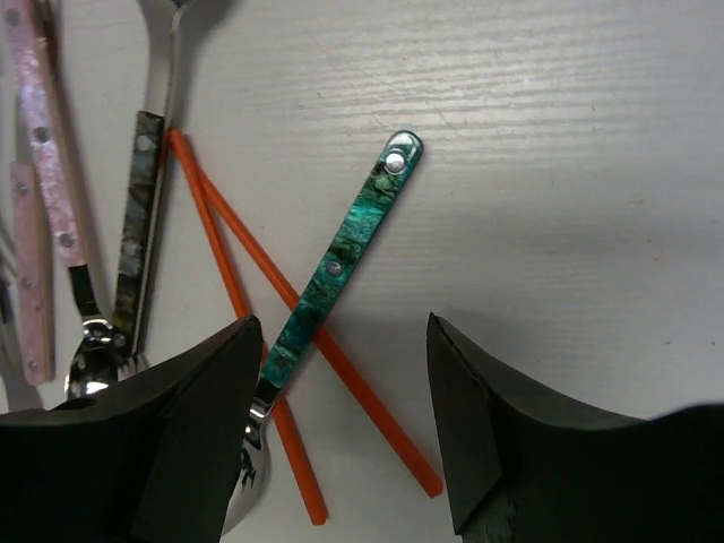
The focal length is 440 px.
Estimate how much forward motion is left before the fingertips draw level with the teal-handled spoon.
5.1 cm
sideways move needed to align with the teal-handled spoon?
1.9 cm to the right
